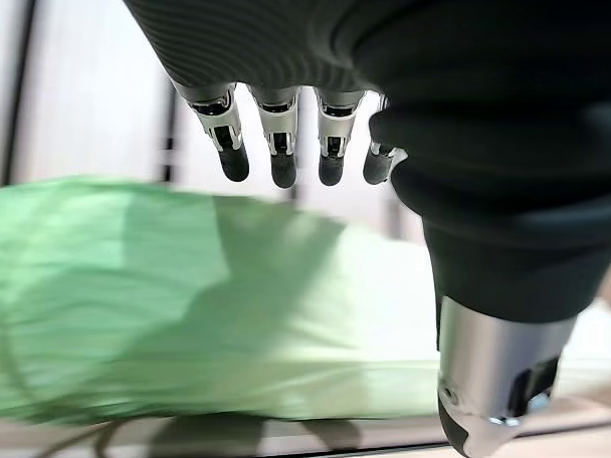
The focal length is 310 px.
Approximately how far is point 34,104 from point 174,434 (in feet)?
0.644

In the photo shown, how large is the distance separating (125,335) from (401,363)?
4.27 inches

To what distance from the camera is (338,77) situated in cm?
8.2

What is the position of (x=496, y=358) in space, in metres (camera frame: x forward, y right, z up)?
(0.067, 0.042, -0.029)

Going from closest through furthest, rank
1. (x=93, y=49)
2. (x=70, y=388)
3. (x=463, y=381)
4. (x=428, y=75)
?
(x=428, y=75)
(x=463, y=381)
(x=70, y=388)
(x=93, y=49)

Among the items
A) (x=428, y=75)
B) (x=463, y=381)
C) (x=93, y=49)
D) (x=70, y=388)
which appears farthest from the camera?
(x=93, y=49)

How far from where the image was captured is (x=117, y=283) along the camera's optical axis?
0.382 ft

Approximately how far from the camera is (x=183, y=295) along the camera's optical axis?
116 millimetres

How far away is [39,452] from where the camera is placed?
8.7 cm

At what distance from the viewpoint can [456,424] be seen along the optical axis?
0.264 feet

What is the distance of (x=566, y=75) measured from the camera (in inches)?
1.70

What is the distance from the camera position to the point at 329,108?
5.13 inches

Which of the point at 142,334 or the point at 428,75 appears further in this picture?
the point at 142,334

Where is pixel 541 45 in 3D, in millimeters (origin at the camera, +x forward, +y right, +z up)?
(43, 31, 24)

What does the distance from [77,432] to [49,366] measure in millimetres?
27

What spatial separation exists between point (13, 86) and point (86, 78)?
0.124ft

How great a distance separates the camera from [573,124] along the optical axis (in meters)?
0.044

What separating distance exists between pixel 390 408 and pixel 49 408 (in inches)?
4.92

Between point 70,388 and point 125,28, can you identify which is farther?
point 125,28

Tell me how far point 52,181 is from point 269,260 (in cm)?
9.7

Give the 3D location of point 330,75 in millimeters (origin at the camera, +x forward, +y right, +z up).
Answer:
(82, 6, 38)

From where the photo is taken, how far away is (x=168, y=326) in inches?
4.44
